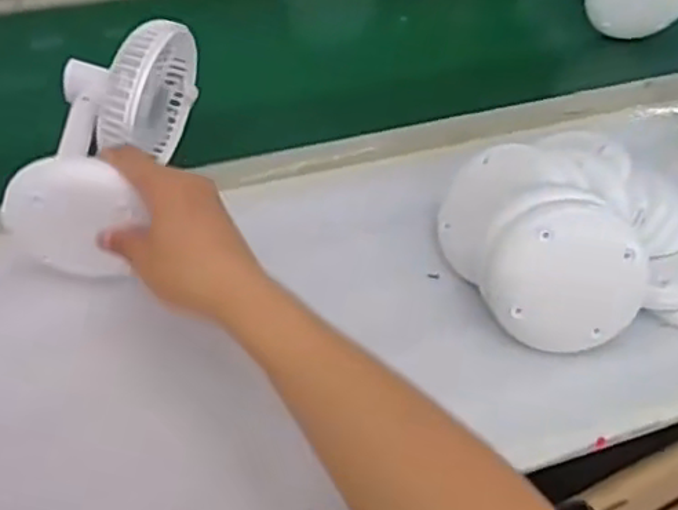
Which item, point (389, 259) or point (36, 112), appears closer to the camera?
point (389, 259)

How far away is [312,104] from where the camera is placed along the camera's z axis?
870mm

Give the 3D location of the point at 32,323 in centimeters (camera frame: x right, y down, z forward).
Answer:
(-21.9, 4.9, 54.9)

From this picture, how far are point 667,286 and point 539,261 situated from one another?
126 mm

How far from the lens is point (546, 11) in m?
1.07

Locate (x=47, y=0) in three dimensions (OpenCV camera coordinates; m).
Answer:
(-0.304, -0.265, 0.815)

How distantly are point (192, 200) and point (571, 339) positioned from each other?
0.933 feet

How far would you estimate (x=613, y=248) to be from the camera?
568 millimetres

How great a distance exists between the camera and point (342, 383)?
1.400 ft

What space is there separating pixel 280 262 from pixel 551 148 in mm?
227

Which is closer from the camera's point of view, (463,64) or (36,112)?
(36,112)

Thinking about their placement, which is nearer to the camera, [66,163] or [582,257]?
[66,163]

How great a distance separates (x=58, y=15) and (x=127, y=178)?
0.36 m

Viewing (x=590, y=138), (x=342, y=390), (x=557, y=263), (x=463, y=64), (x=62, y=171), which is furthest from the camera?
(x=463, y=64)

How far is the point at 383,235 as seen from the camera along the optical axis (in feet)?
2.16

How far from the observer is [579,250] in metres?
0.57

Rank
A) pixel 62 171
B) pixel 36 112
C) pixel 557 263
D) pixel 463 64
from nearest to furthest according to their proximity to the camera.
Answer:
1. pixel 62 171
2. pixel 557 263
3. pixel 36 112
4. pixel 463 64

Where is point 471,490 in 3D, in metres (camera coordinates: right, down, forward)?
(0.064, 0.114, 0.388)

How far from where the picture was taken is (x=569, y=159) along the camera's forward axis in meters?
0.60

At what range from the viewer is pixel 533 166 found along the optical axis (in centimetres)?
60.1

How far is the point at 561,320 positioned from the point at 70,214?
347mm

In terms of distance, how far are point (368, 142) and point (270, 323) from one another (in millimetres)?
296

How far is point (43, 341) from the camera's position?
551mm
